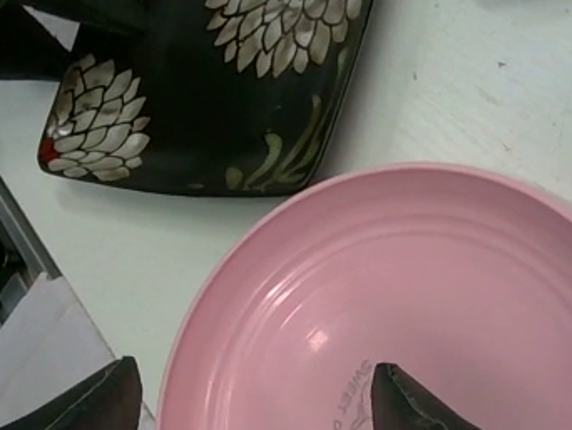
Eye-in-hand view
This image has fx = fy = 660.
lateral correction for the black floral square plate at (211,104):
left
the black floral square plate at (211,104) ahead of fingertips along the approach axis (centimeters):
20.6
